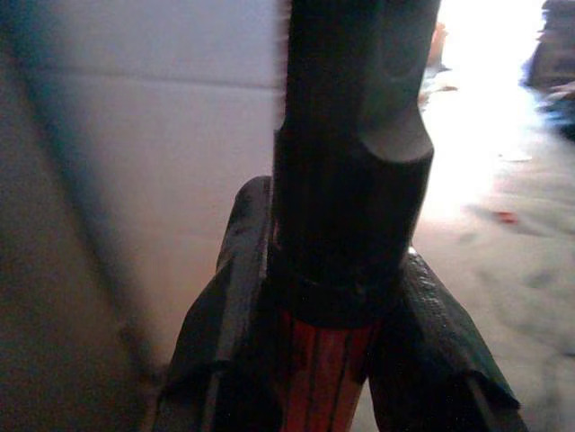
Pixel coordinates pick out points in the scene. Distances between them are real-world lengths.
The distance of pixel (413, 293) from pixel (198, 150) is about 45.5 centimeters.
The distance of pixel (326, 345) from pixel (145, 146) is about 50.1 centimeters.
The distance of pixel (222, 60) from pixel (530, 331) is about 106.8 centimeters.
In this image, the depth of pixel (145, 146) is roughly 50.4 centimeters.
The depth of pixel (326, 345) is 6.3 centimeters.
